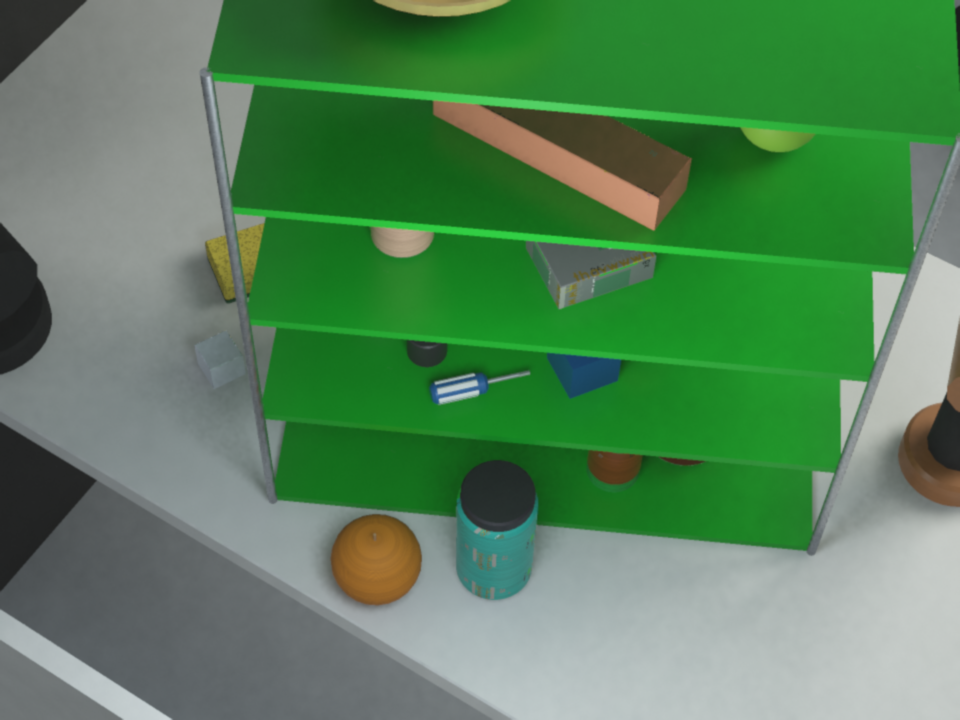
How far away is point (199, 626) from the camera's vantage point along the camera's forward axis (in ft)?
8.506

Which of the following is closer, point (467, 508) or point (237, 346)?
point (467, 508)

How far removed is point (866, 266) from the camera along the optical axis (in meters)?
1.361

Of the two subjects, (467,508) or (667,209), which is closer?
(667,209)

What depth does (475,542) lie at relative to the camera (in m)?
1.612

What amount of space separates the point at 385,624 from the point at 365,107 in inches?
19.97

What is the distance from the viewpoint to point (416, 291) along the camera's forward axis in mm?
1519

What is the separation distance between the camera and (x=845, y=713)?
64.85 inches

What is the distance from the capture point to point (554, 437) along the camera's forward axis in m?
1.617

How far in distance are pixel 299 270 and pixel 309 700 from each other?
1.147 meters

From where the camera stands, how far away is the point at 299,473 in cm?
176.2

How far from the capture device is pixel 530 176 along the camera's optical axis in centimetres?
139.8

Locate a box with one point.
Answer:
[583, 154]

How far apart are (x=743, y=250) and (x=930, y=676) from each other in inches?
20.61

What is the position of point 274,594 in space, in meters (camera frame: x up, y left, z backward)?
(-0.334, 0.293, -2.622)

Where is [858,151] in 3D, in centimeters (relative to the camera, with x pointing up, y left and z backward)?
(16.1, -29.2, -141.7)

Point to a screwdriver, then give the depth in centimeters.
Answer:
[464, 386], 162.1 centimeters

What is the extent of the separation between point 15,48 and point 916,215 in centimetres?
158.0

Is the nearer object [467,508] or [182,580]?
[467,508]
